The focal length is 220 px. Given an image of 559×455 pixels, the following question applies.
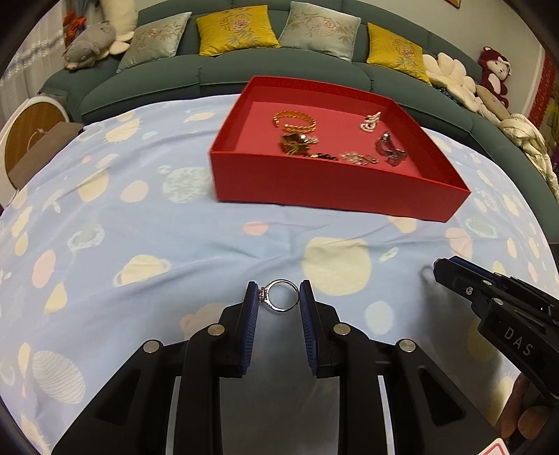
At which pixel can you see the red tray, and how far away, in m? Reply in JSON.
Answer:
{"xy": [335, 195], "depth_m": 0.167}

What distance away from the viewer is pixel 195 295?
0.421 ft

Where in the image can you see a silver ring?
(279, 296)

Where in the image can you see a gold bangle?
[295, 120]

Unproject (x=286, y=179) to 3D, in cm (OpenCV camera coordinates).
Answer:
(0.4, -4.1, 15.5)

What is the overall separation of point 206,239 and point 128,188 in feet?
0.379

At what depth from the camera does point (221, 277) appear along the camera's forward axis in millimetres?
138

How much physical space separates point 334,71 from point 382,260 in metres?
0.870

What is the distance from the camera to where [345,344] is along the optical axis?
69 millimetres

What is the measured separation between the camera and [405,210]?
0.580ft

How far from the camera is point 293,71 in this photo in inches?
26.07

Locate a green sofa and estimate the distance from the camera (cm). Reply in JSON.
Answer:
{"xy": [217, 73], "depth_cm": 64.4}

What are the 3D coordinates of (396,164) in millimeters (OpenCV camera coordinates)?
(147, -90, 236)

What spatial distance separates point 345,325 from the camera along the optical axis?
79mm

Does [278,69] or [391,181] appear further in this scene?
[278,69]

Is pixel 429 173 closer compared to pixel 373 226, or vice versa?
pixel 373 226

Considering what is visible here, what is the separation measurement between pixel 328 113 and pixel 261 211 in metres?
0.240

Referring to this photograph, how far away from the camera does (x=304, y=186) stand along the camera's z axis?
0.529ft

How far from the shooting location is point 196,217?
165mm

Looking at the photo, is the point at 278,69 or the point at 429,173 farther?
the point at 278,69

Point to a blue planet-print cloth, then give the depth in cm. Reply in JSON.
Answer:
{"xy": [139, 209], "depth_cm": 16.4}

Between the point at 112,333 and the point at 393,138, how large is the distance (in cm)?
40.7
